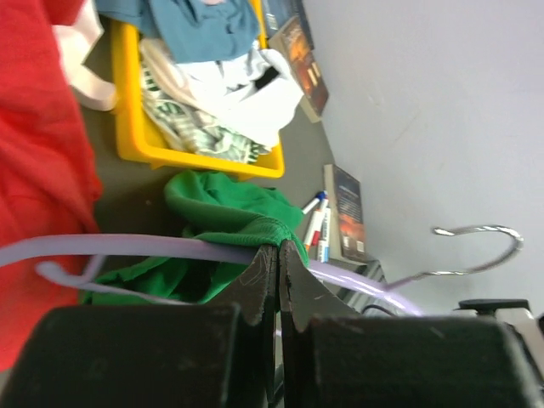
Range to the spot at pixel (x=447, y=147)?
roughly 28.4in
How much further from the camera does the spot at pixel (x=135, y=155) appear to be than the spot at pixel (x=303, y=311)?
roughly 11.4in
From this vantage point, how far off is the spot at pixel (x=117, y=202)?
roughly 14.3in
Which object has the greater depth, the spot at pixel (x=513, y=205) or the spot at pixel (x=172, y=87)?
the spot at pixel (x=513, y=205)
